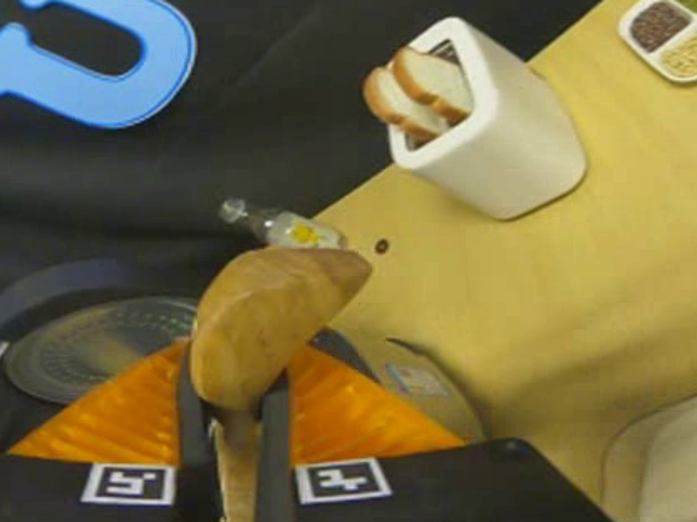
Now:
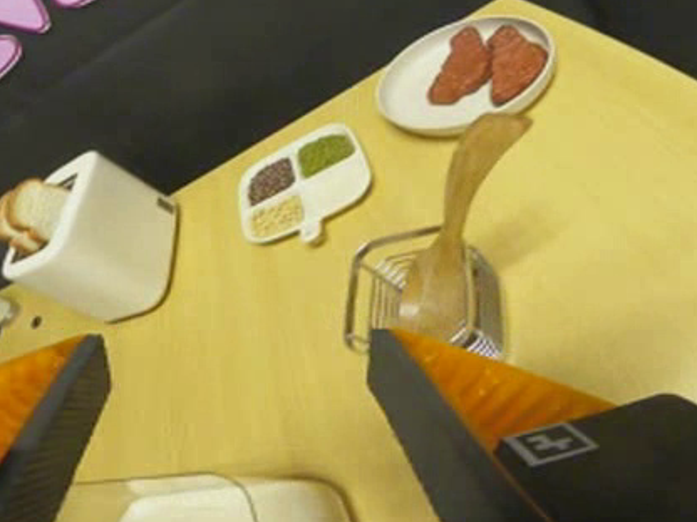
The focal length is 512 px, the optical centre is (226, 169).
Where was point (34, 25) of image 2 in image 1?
out of view
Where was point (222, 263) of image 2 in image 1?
[642, 117]
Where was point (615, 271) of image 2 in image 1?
out of view
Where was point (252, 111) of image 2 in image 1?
out of view
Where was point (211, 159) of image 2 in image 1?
[531, 33]
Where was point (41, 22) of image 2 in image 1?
out of view
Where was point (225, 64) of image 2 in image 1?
out of view
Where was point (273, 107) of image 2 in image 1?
out of view
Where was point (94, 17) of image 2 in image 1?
out of view
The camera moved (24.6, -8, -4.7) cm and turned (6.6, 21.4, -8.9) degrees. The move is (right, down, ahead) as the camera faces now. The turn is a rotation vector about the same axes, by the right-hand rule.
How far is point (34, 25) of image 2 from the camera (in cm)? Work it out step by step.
Match in image 1: out of view, so can't triangulate
Depth ≈ 66.5 cm
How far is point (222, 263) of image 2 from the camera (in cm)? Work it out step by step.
Match in image 1: (642, 117)
Lens distortion: too large to triangulate
Depth ≈ 55.4 cm
